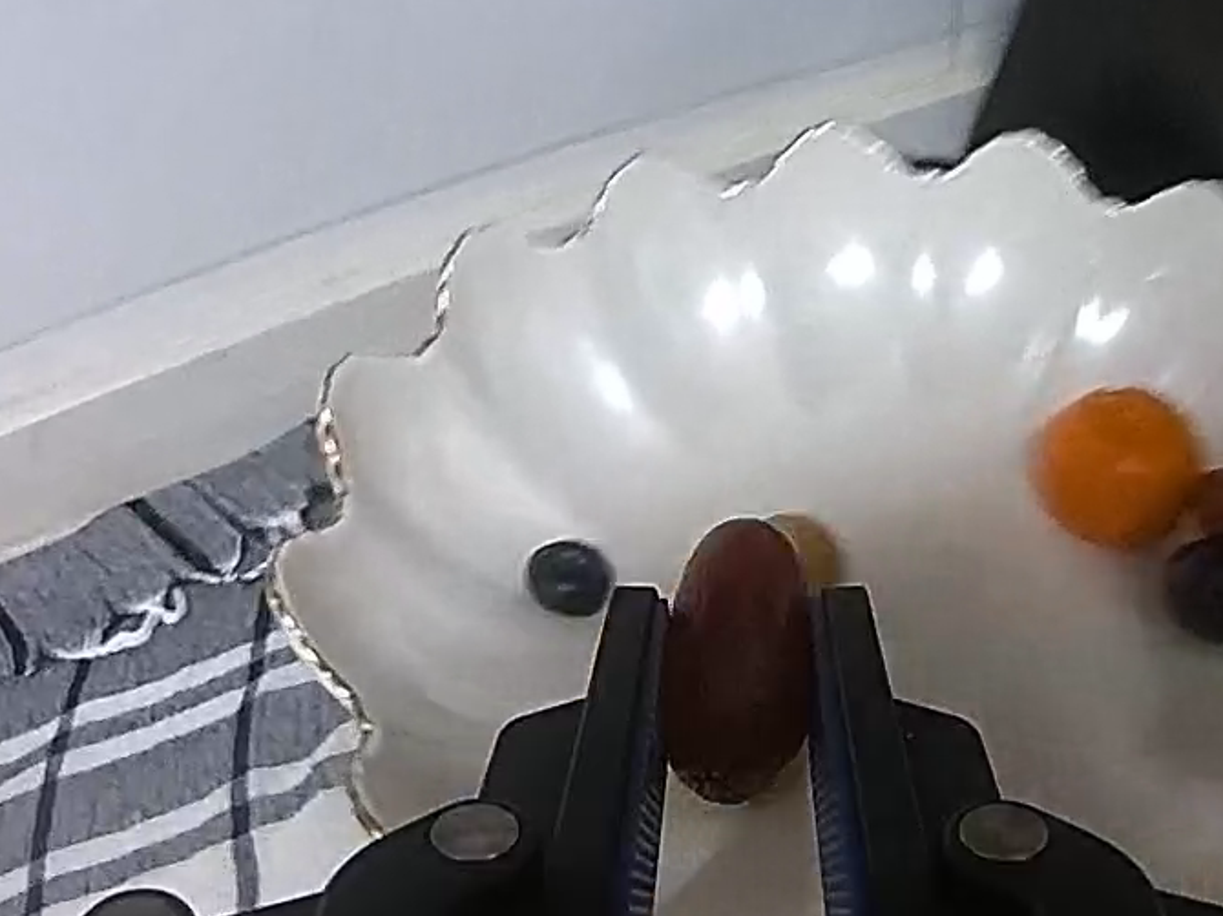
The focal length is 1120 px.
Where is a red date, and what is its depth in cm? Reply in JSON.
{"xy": [738, 661], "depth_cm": 11.5}
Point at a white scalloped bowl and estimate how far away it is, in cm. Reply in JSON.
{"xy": [842, 281], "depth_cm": 35.0}
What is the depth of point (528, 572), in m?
0.28
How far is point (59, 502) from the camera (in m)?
0.31
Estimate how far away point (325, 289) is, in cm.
34.3
